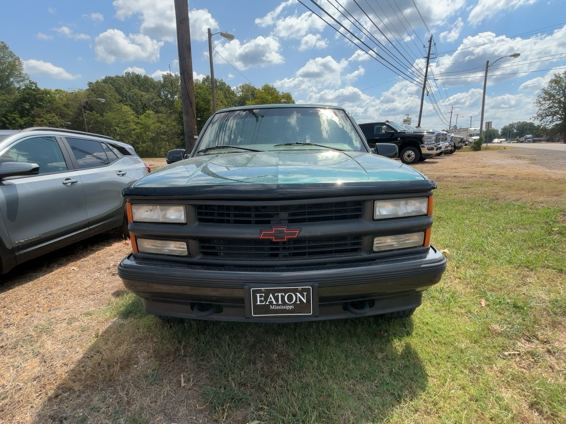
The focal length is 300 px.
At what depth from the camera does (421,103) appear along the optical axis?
28.8m

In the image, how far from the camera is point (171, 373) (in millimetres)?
1867

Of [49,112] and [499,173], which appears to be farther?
[49,112]

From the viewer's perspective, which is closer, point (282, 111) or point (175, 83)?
point (282, 111)

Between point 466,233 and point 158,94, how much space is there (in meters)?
74.2

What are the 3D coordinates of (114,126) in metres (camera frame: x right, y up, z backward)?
(-24.65, 12.54, -44.34)

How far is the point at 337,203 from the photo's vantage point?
67.0 inches

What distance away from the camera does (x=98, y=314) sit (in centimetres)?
257

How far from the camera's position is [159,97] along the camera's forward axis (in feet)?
211

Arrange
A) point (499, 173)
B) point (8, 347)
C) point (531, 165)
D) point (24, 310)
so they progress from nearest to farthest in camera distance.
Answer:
point (8, 347), point (24, 310), point (499, 173), point (531, 165)

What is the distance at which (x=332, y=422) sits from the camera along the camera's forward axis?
59.2 inches

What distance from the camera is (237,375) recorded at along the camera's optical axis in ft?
5.91

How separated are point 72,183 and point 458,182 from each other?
342 inches

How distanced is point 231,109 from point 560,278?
3.56 m

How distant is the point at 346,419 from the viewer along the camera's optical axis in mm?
1523

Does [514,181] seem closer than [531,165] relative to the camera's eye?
Yes

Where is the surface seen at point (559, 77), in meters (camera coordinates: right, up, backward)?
(42.02, 20.46, -45.94)

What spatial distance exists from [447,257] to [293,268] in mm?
2500

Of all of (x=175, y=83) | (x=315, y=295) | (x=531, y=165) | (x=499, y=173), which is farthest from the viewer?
(x=175, y=83)

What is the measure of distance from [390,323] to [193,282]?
4.93ft

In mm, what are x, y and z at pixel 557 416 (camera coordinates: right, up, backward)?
(1348, -1004, -1484)

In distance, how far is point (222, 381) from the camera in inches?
69.8

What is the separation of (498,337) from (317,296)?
4.73 ft
